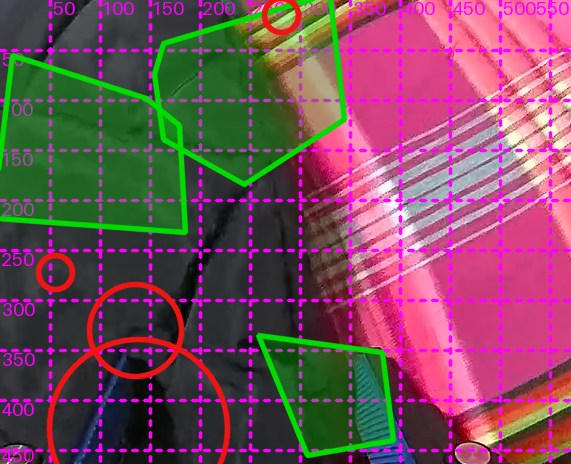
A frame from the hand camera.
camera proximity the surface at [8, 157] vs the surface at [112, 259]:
surface at [112, 259]
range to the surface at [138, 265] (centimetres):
10.7
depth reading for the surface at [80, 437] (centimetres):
7.8
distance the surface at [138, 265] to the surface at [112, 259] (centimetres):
0.8
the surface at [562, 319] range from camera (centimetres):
10.6
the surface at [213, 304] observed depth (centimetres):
10.3
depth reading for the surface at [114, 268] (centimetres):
10.8
